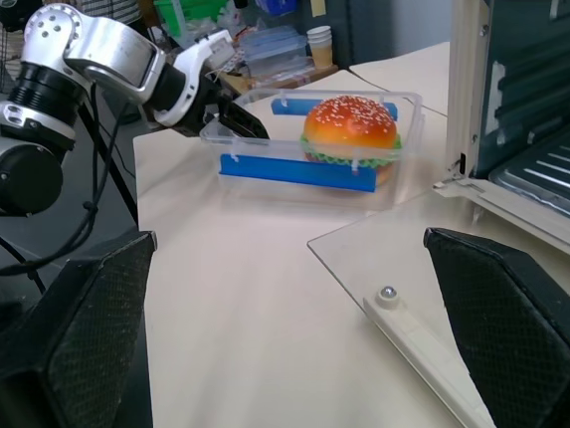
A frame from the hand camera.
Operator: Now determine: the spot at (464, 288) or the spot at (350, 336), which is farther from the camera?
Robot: The spot at (350, 336).
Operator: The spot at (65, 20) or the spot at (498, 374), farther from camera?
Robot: The spot at (65, 20).
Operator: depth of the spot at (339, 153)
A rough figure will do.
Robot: 35 centimetres.
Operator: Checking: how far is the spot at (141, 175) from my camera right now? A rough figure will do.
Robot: 52 centimetres.
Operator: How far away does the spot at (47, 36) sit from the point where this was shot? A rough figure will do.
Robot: 34 centimetres.
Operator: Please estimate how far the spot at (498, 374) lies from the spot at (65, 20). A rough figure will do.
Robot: 40 centimetres.
